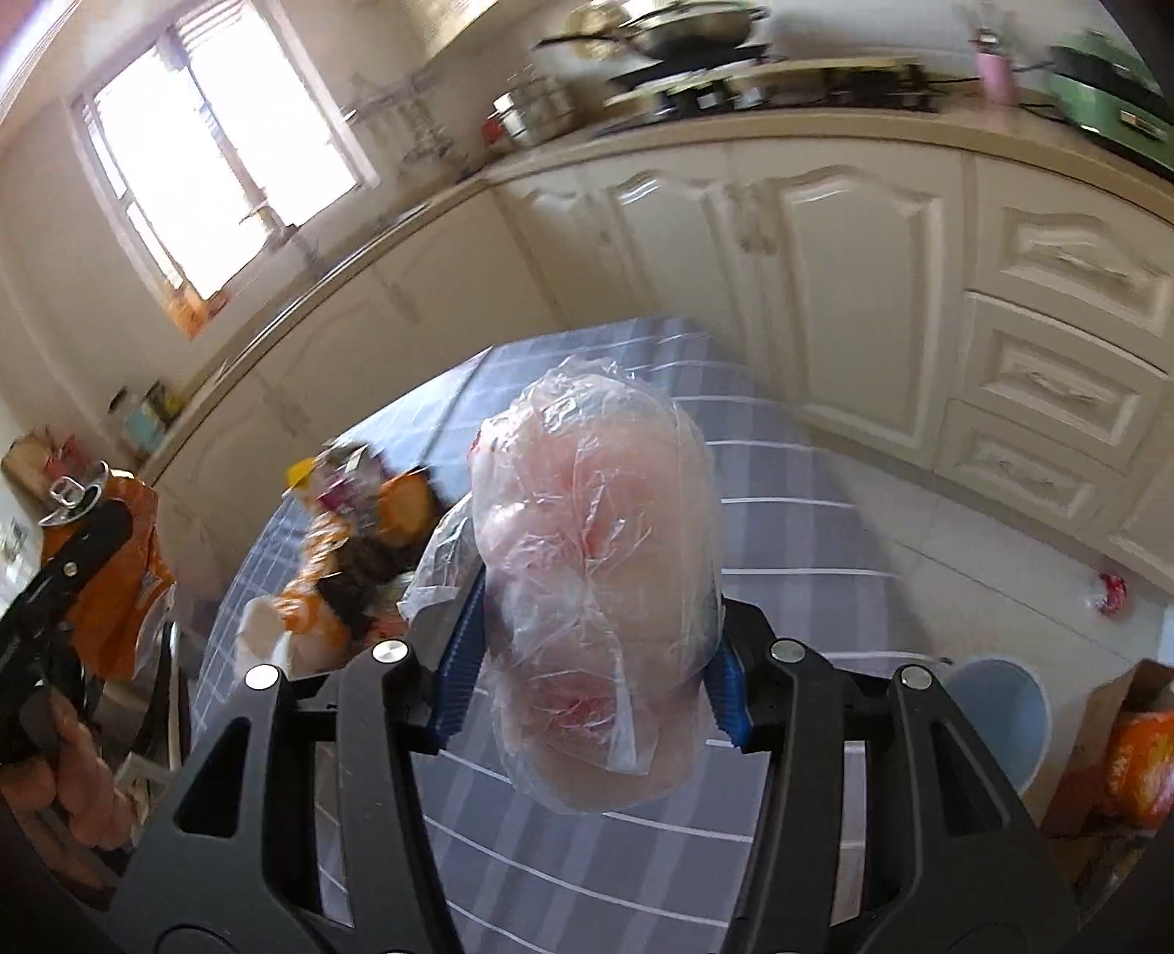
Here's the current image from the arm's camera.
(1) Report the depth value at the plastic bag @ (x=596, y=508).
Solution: 9.2 centimetres or so.
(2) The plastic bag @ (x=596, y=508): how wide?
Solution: Something like 5.0 centimetres.
